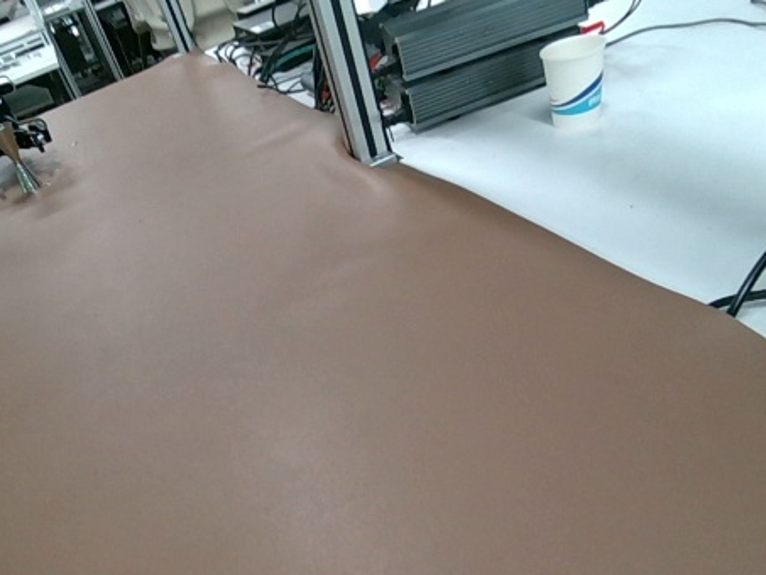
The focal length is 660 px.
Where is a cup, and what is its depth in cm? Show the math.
Pixel: (572, 60)
Edge pixels: (572, 36), (572, 129)
Size in pixels = 129 - 36 = 93 px
True size: about 9.9 cm
Distance = focal length * true size / size in pixels = 660 * 9.9 / 93 = 70.3 cm
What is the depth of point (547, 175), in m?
0.689
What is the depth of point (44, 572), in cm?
45.0
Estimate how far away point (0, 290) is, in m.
0.869
